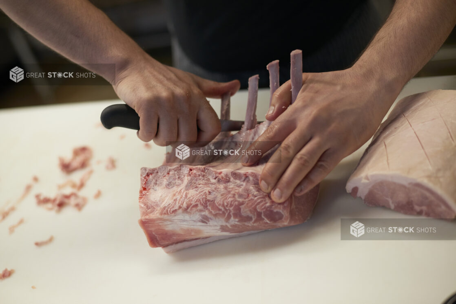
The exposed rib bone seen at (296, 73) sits 60.0 cm from the camera.
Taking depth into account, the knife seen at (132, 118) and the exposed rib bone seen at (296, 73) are 20.9 cm apart.
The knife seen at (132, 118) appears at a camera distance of 66.6 cm.
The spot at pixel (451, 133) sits 57.5 cm from the camera.
